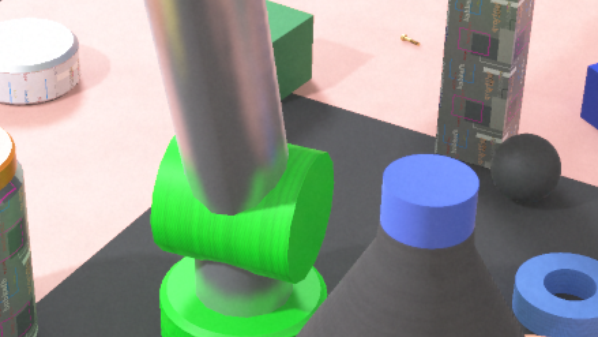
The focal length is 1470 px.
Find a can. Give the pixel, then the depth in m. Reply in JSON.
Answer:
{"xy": [25, 62], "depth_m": 1.090}

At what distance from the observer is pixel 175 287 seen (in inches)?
34.03

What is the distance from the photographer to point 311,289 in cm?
86.6

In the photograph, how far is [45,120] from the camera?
1088 mm

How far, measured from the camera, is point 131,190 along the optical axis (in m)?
1.01

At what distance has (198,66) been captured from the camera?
2.315 feet

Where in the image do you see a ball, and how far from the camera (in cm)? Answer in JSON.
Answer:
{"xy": [526, 168], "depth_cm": 98.1}

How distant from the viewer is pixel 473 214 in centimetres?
46.4

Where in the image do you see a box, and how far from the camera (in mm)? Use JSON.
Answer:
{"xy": [486, 30], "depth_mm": 992}
